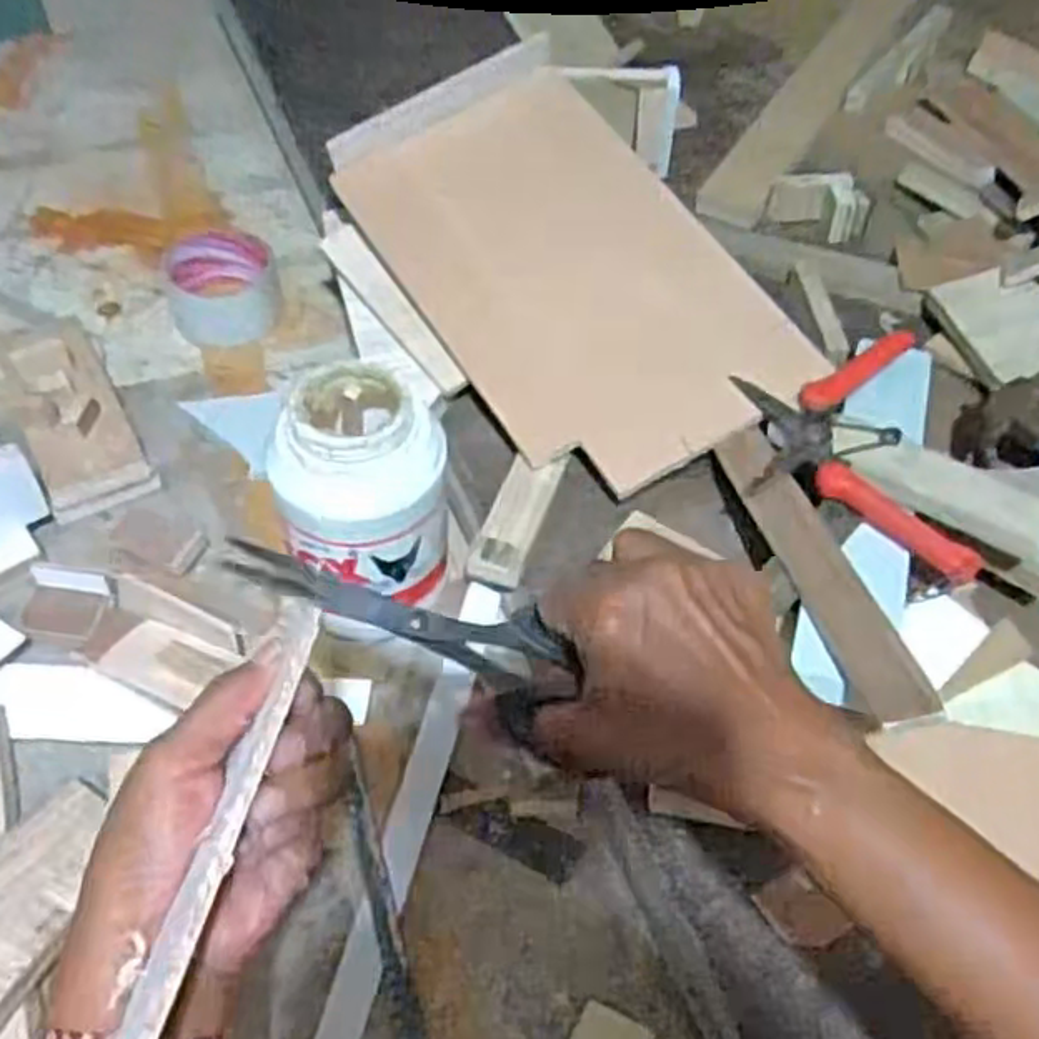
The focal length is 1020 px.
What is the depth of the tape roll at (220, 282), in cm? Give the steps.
Edge pixels: (218, 229), (218, 348)
Actual size parallel to the image plane ~ 9.2 cm
Apparent size = 348 - 229 = 119 px
Distance from the camera = focal length * actual size / apparent size = 1020 * 9.2 / 119 = 78.9 cm
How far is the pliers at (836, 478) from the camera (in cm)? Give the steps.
Edge pixels: (890, 332), (965, 584)
Actual size parallel to the image plane ~ 15.1 cm
Apparent size = sqrt((965 - 890)**2 + (584 - 332)**2) = 263 px
Distance from the camera = focal length * actual size / apparent size = 1020 * 15.1 / 263 = 58.6 cm
